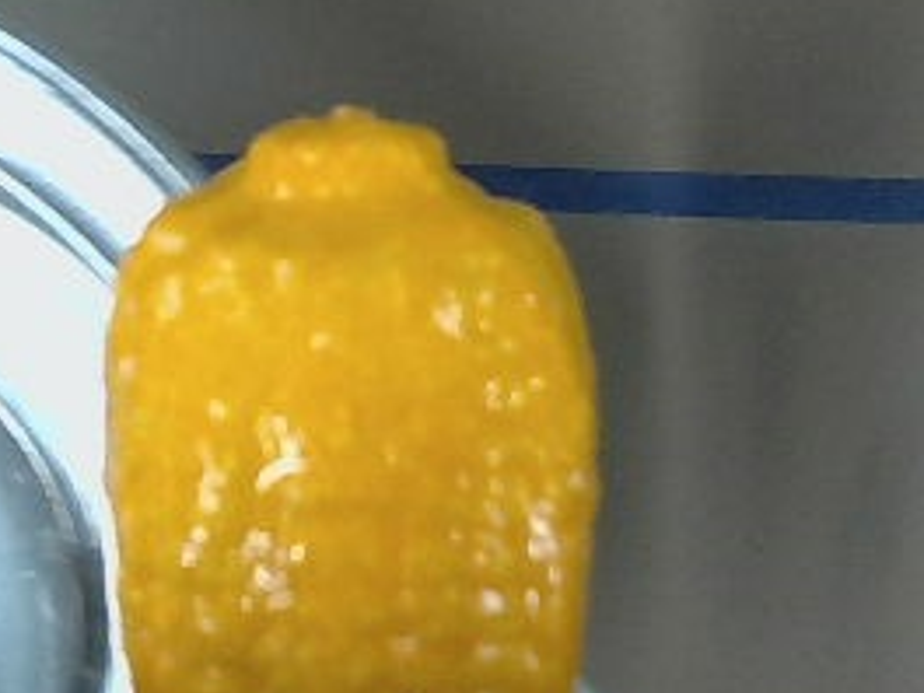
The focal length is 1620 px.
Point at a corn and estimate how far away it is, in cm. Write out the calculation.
Position in the image: (355, 432)
Edge pixels: (120, 589), (586, 589)
Apparent span = 586 - 120 = 466 px
Physical span ≈ 4.0 cm
Depth = focal length · physical span / apparent span = 1620 · 4.0 / 466 = 13.9 cm
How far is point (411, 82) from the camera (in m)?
0.367
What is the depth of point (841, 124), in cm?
36.2
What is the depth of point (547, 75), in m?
0.365
